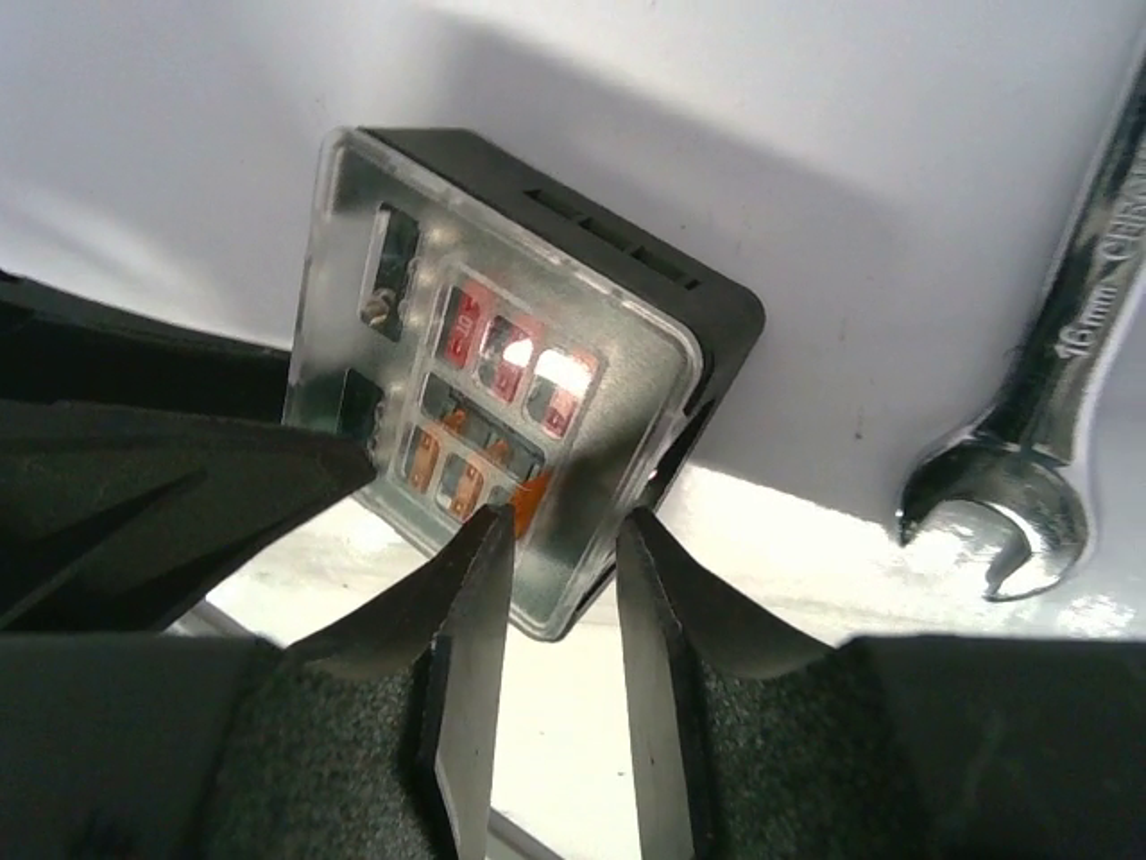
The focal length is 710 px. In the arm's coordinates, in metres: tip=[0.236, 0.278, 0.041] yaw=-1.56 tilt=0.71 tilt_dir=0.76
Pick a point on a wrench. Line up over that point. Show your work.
Wrench: at (1009, 475)
Spot straight below the gripper: (551, 519)
Offset right in the picture ≈ 0.081 m
Offset up in the picture ≈ 0.018 m
Picture right, in the arm's axes = (cos(yaw), sin(yaw)) = (cos(-1.56), sin(-1.56)) = (0.011, -1.000)
Picture up, in the arm's axes = (-sin(yaw), cos(yaw)) = (1.000, 0.011)
Move = offset right × picture right + offset up × picture up = 0.081 × (0.011, -1.000) + 0.018 × (1.000, 0.011) = (0.019, -0.081) m
Target = tip + move = (0.236, 0.278) + (0.019, -0.081) = (0.255, 0.197) m
Distance to move = √(0.019² + (-0.081)²) = 0.083 m
Lined up already (within 0.02 m)? 0.083 ≥ 0.02, so no
